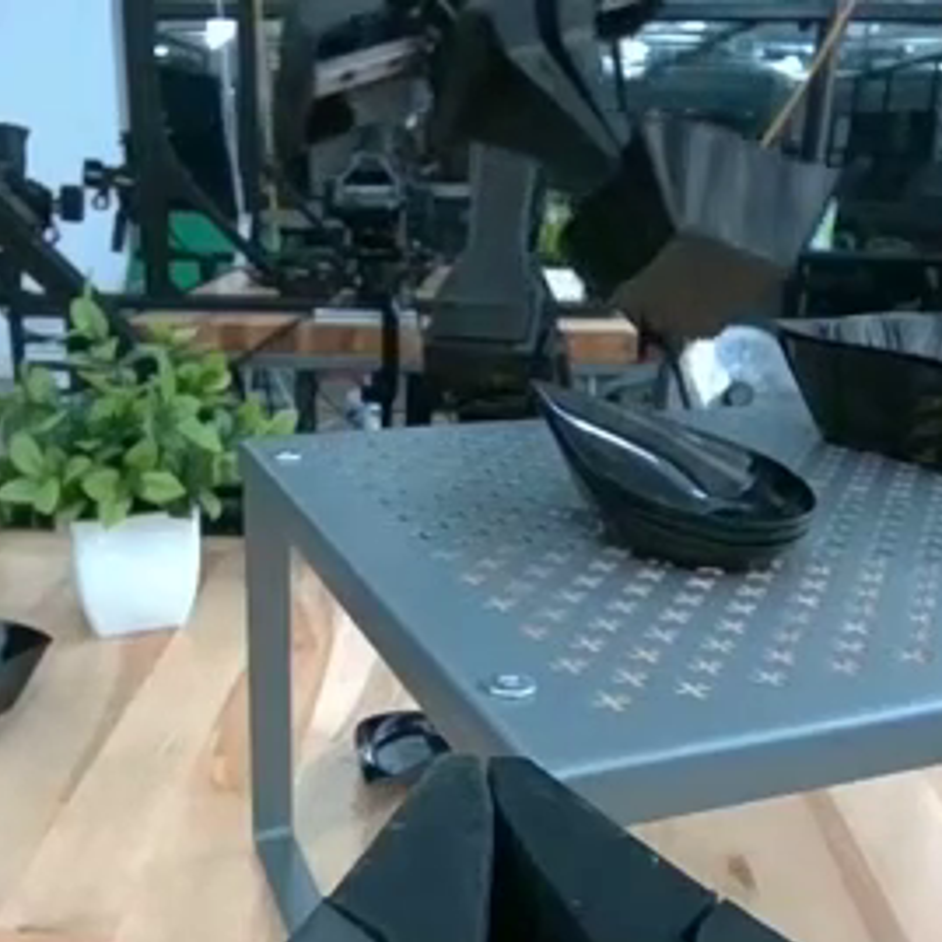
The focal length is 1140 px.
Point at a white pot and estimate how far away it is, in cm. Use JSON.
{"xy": [138, 558], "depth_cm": 58.1}
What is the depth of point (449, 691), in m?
0.20
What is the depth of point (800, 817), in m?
0.45
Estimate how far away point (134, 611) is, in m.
0.60
